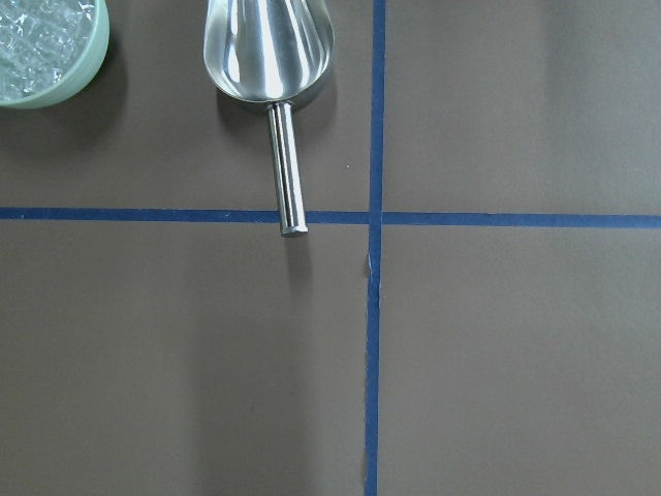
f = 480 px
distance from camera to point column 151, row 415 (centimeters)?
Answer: approx. 37.6 centimeters
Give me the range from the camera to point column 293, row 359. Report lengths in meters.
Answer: approx. 0.374 meters
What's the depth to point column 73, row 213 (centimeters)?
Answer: approx. 38.8 centimeters
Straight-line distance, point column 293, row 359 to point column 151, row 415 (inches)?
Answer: approx. 4.8 inches
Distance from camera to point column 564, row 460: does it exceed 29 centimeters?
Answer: yes
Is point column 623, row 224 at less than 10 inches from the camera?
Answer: no
